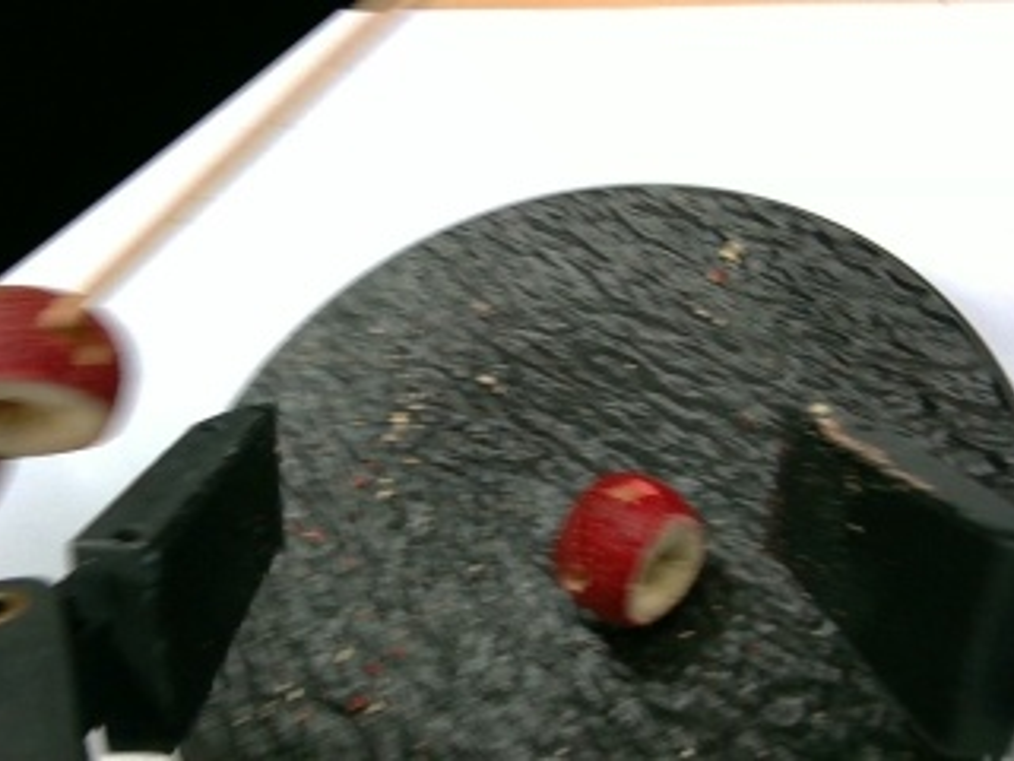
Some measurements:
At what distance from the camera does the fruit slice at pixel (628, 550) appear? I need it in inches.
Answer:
That's 5.2 in.
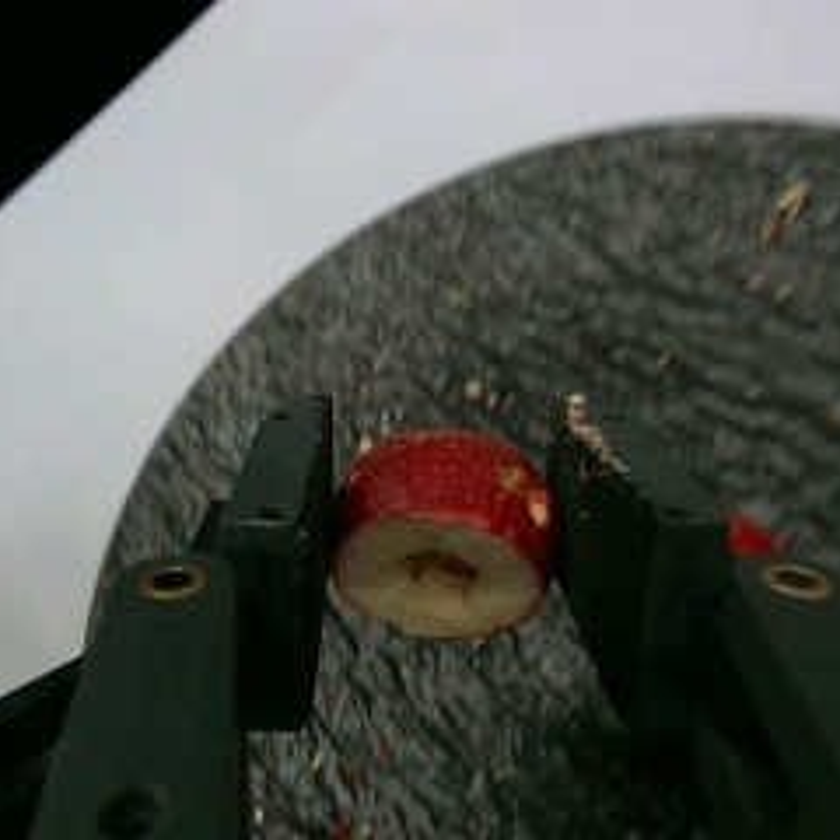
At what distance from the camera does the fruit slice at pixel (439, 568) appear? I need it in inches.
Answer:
That's 4.0 in.
